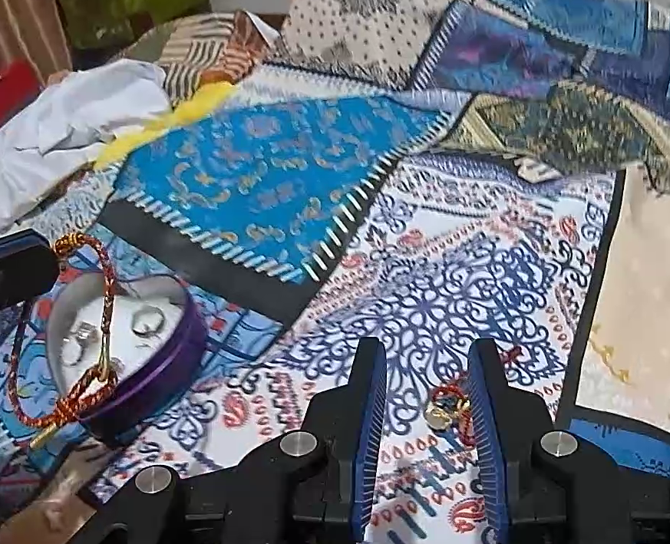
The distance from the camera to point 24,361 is 28.2 cm.
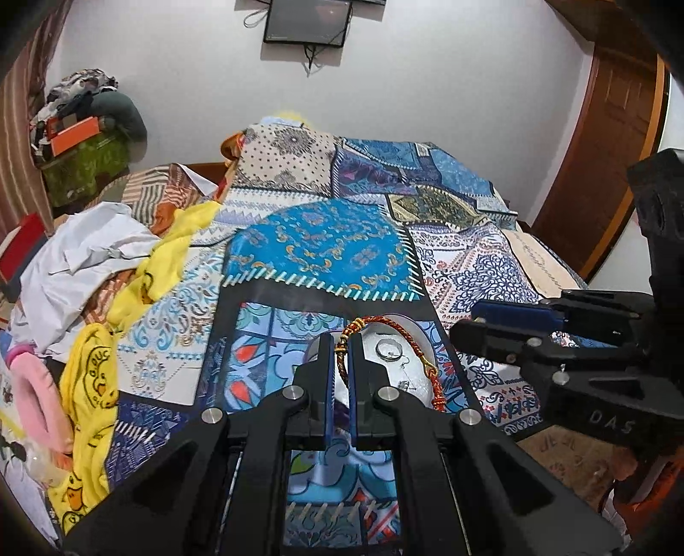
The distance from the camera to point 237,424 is 6.5 cm.
